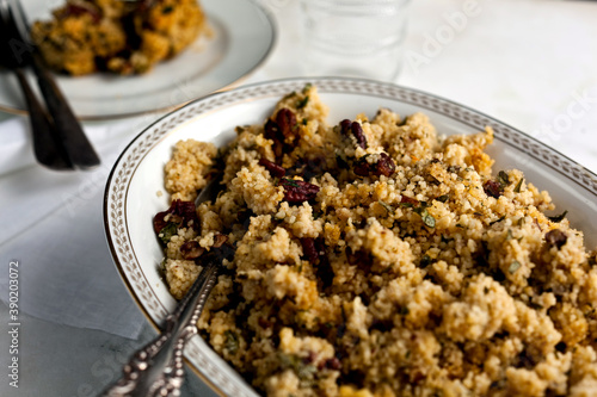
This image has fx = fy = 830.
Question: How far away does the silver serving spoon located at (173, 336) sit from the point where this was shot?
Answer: The silver serving spoon located at (173, 336) sits about 47.2 centimetres away.

